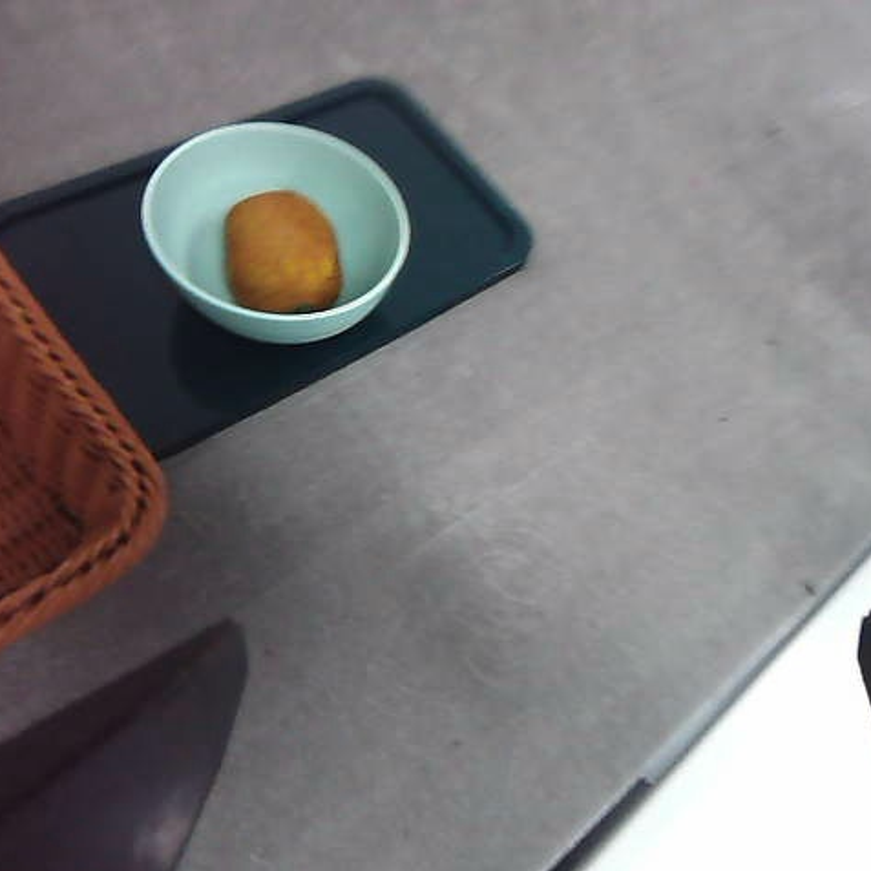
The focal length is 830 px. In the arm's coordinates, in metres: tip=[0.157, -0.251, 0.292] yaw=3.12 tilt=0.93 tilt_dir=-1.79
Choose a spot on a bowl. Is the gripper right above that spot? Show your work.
Bowl: pixel (232, 163)
Spot straight below the gripper: (397, 839)
Offset right in the image: about -0.120 m
Offset up in the image: about 0.305 m
Image right, in the arm's axes = (cos(yaw), sin(yaw)) = (cos(3.12), sin(3.12)) = (-1.000, 0.022)
Image up, in the arm's axes = (-sin(yaw), cos(yaw)) = (-0.022, -1.000)
Move = offset right * image right + offset up * image up = -0.120 * (-1.000, 0.022) + 0.305 * (-0.022, -1.000) = (0.113, -0.308) m
New position = tip + move = (0.157, -0.251) + (0.113, -0.308) = (0.270, -0.559) m
Length of the move = sqrt(0.113^2 + (-0.308)^2) = 0.328 m
Lined up (within 0.02 m)? 0.328 >= 0.02, so no
